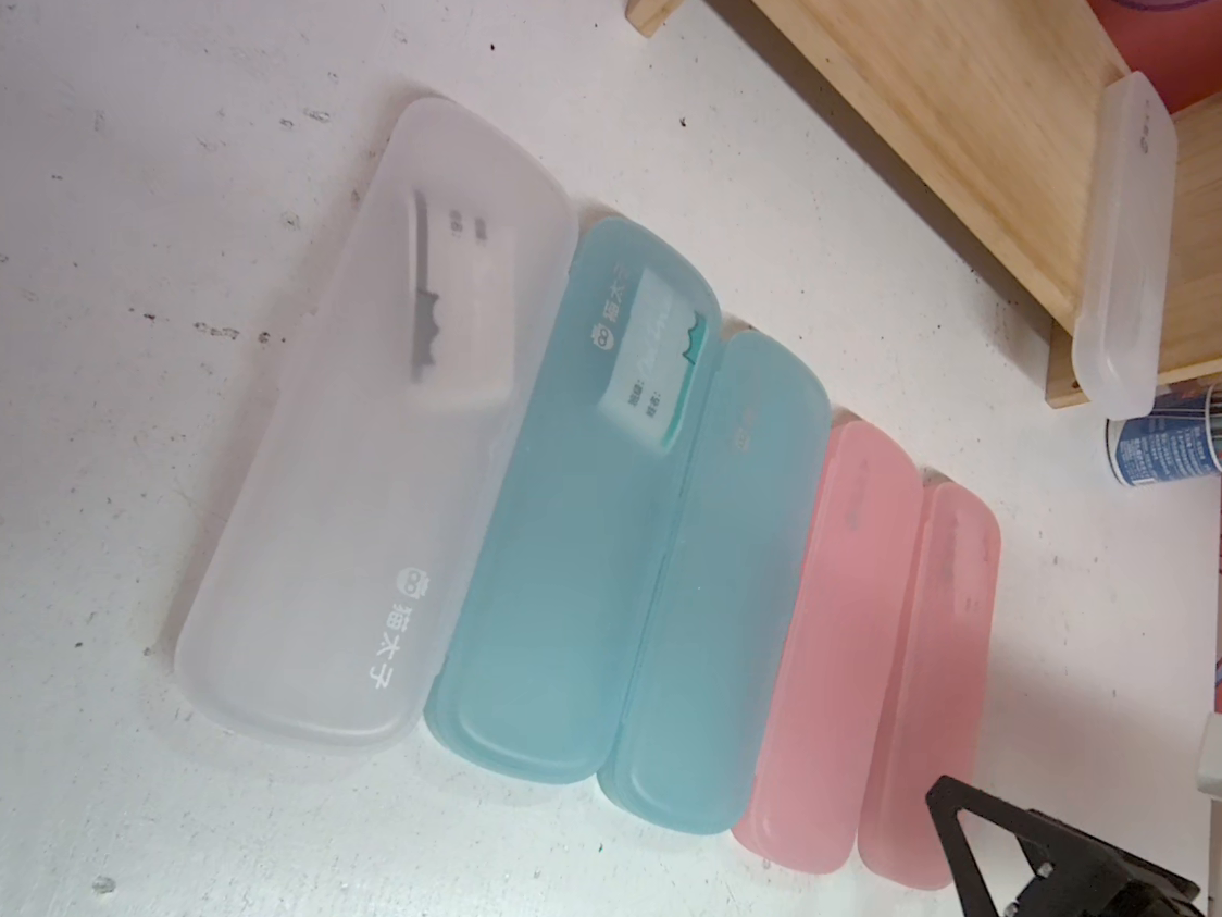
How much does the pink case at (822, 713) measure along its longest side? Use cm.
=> about 22.0 cm
